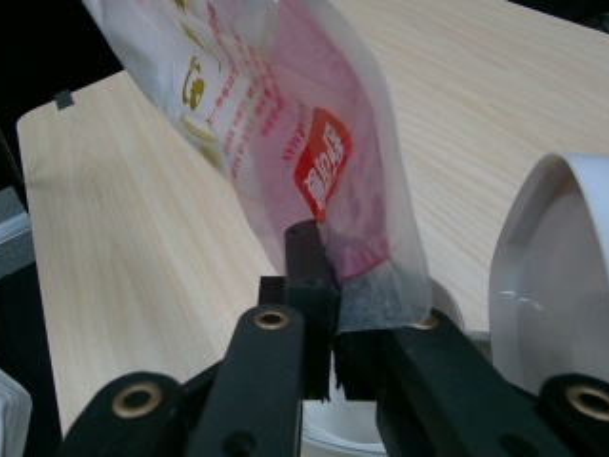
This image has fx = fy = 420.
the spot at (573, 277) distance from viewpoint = 11.2cm
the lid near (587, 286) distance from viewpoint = 10.3cm
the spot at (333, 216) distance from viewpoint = 9.8cm
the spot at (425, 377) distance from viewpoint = 6.2cm
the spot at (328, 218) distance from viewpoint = 10.3cm
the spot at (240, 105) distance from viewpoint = 14.7cm
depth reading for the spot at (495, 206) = 31.9cm
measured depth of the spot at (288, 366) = 6.2cm
